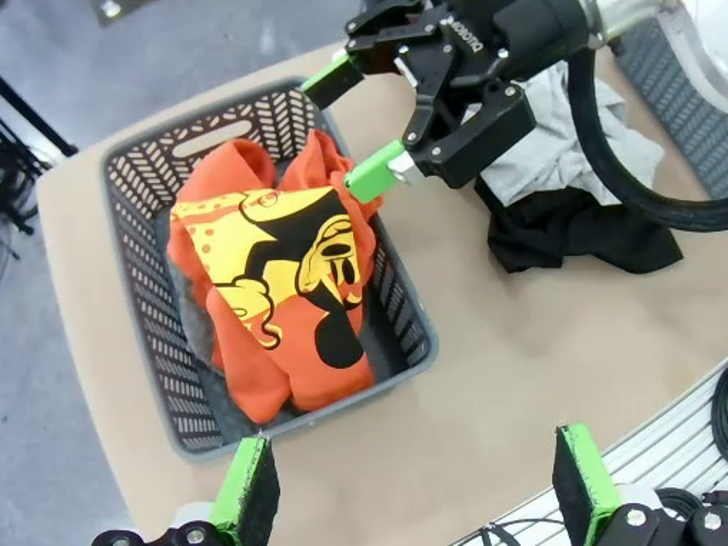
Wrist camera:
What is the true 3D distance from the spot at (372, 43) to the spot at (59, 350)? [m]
1.490 m
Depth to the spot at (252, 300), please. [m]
0.326 m
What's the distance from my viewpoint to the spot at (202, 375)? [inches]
19.8 in
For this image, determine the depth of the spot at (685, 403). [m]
0.633 m
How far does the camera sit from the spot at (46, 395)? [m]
1.346 m
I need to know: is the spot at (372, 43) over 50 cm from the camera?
No
